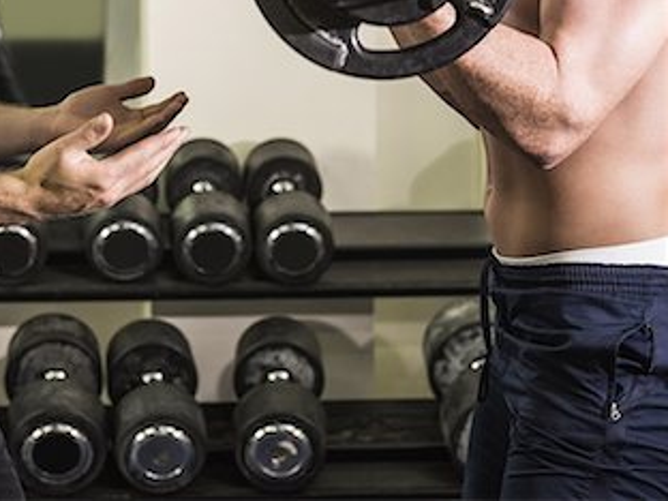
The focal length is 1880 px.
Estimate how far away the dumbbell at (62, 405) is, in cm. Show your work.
Edge pixels: (50, 313), (65, 494)
Actual size ≈ 29.5 cm
Size in pixels = √((65 - 50)² + (494 - 313)²) = 182 px
Distance from the camera = focal length × actual size / size in pixels = 1880 × 29.5 / 182 = 304.7 cm
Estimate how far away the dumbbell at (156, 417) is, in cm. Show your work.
Edge pixels: (147, 318), (167, 494)
Actual size ≈ 28.8 cm
Size in pixels = √((167 - 147)² + (494 - 318)²) = 177 px
Distance from the camera = focal length × actual size / size in pixels = 1880 × 28.8 / 177 = 305.9 cm
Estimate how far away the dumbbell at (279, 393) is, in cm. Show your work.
Edge pixels: (278, 316), (278, 491)
Actual size ≈ 28.7 cm
Size in pixels = 491 - 316 = 175 px
Distance from the camera = focal length × actual size / size in pixels = 1880 × 28.7 / 175 = 308.3 cm
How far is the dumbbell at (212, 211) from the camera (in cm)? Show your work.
Edge pixels: (199, 138), (215, 284)
Actual size ≈ 25.0 cm
Size in pixels = √((215 - 199)² + (284 - 138)²) = 147 px
Distance from the camera = focal length × actual size / size in pixels = 1880 × 25.0 / 147 = 319.7 cm
